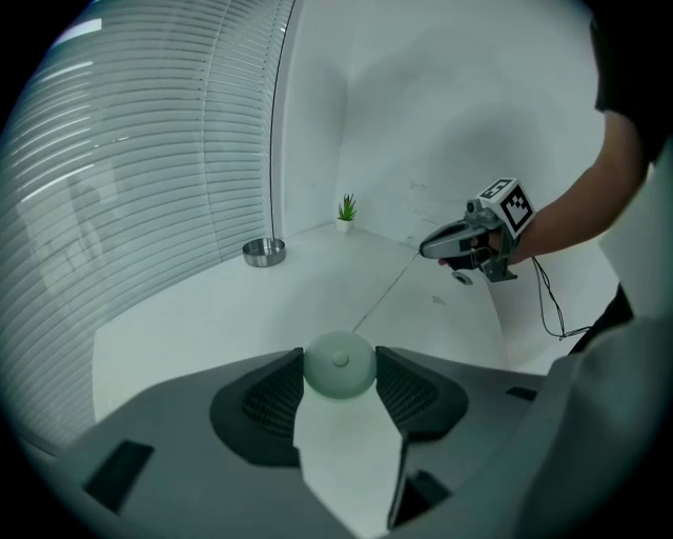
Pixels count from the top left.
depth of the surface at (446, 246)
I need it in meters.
0.221 meters.

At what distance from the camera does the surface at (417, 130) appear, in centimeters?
37.4 centimeters.

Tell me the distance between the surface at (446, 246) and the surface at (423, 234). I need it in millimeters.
325 millimeters.

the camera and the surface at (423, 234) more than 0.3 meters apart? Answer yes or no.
Yes.

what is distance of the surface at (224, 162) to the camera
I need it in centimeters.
27.2 centimeters.

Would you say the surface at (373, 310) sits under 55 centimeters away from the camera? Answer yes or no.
Yes.

